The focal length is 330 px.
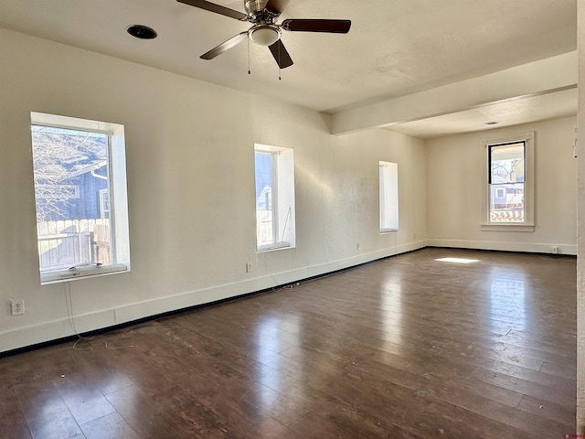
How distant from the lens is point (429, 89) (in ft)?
14.3

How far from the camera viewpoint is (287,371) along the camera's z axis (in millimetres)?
2344

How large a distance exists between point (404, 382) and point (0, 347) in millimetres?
3140

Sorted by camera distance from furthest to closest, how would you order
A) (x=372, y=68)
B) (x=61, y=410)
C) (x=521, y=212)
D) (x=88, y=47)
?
(x=521, y=212)
(x=372, y=68)
(x=88, y=47)
(x=61, y=410)

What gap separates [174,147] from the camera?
3.70 m

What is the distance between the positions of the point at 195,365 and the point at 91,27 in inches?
111

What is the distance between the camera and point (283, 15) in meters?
2.65

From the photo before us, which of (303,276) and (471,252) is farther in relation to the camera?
(471,252)

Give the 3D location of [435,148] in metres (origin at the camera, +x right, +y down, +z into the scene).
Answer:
(3.55, -1.76, 8.22)

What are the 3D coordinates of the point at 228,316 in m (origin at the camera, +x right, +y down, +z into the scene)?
(-0.68, 1.05, 3.56)

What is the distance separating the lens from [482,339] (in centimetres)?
278

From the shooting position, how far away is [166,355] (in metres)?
2.66

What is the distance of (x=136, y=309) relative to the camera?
3.43 m

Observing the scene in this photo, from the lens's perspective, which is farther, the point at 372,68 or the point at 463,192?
the point at 463,192

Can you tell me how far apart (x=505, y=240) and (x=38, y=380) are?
8160mm

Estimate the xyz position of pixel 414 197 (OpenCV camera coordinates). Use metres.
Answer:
(2.92, -0.54, 7.93)

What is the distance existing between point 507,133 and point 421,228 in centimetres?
275

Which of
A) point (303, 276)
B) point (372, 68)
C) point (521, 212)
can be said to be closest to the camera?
point (372, 68)

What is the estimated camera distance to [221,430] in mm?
1737

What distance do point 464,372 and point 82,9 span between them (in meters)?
3.78

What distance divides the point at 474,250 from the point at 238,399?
23.9 ft

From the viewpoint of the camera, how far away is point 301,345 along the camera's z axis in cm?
279

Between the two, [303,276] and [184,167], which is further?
[303,276]
